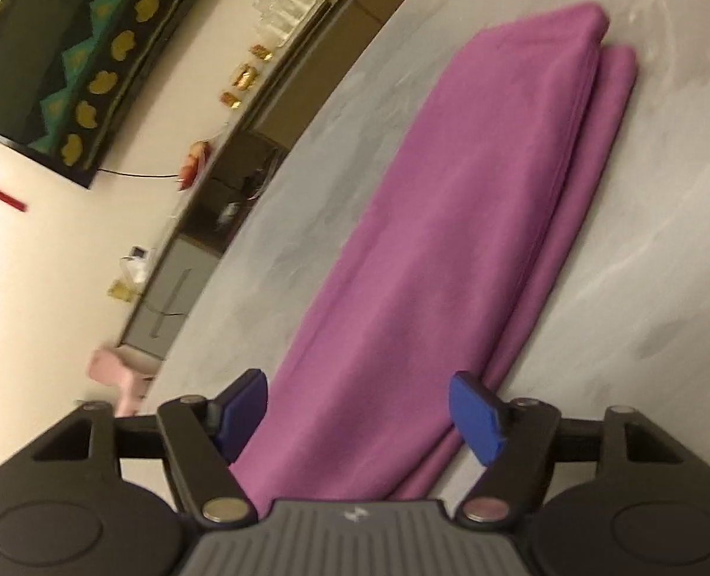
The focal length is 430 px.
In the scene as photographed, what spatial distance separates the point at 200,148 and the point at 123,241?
64.2 centimetres

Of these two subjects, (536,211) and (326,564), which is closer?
(326,564)

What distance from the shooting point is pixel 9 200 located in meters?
1.625

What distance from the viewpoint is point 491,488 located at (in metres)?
0.064

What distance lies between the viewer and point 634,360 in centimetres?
9.8

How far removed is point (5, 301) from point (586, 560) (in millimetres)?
2709

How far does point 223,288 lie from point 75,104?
1592 millimetres

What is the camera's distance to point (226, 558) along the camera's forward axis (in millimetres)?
51

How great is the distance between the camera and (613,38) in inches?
5.59

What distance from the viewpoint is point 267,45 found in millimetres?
1590

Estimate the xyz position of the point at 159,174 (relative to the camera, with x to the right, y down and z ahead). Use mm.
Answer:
(-875, -506, 1778)

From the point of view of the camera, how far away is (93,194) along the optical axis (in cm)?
174.3

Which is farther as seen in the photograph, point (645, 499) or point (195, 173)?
point (195, 173)

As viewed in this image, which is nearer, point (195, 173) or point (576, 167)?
point (576, 167)

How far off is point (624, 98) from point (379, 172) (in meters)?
0.162

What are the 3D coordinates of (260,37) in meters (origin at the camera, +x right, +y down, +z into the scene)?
(-0.388, -1.030, 1.571)

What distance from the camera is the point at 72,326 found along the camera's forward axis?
2068mm
